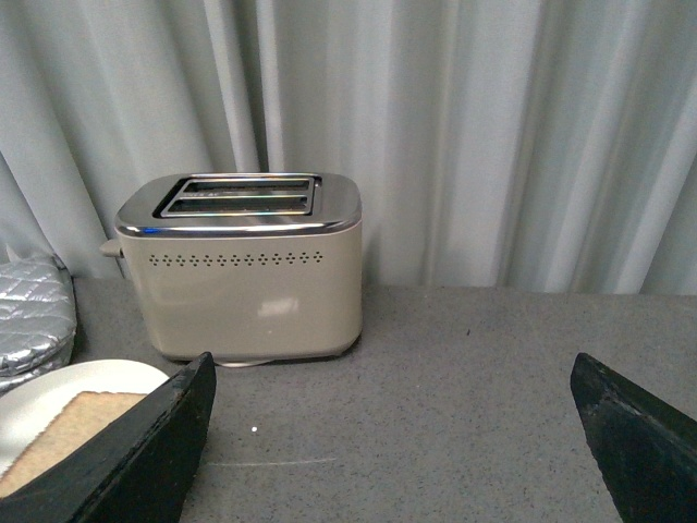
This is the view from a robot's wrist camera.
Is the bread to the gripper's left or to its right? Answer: left
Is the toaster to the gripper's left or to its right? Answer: left
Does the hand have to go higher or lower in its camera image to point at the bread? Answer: down
